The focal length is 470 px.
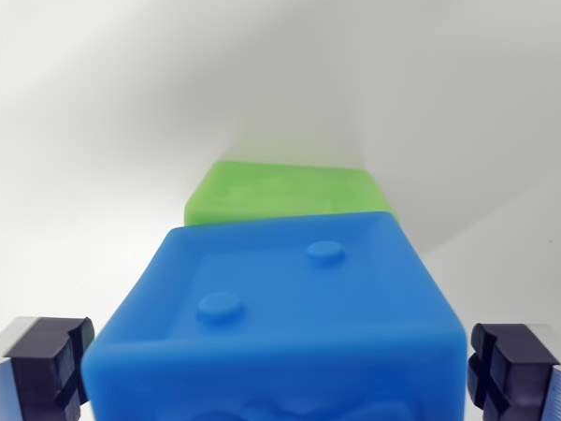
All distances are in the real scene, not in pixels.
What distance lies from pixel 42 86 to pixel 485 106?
5.76 inches

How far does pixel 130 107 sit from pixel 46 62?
0.096 ft

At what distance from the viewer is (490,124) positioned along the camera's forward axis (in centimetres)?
15.8

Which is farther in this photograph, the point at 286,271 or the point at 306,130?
the point at 306,130

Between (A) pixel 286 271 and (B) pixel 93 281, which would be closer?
(A) pixel 286 271

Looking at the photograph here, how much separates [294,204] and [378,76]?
0.060 m

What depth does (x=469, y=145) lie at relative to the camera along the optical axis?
6.30 inches

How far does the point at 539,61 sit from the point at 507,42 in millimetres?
12

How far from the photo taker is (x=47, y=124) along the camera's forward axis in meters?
0.162

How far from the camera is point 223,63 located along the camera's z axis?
0.507 ft

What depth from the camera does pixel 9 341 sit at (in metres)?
0.095

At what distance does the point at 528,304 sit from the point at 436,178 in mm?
62

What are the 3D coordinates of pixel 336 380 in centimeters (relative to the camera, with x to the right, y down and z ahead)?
(0.8, 2.5, 6.9)

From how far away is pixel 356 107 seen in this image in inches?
6.19

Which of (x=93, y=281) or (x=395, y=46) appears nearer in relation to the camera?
(x=395, y=46)

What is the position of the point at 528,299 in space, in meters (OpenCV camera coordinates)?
(0.093, 0.033, 0.176)

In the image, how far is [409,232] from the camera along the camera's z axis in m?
0.170

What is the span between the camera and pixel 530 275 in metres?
0.173

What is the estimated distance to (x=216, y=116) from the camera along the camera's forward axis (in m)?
0.160

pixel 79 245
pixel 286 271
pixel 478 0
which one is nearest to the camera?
pixel 286 271

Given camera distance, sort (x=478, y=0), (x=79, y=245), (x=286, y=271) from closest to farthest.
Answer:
(x=286, y=271), (x=478, y=0), (x=79, y=245)

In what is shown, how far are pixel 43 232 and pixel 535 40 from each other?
0.179 metres

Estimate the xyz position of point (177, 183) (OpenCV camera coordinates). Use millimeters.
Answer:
(-36, -9, 167)
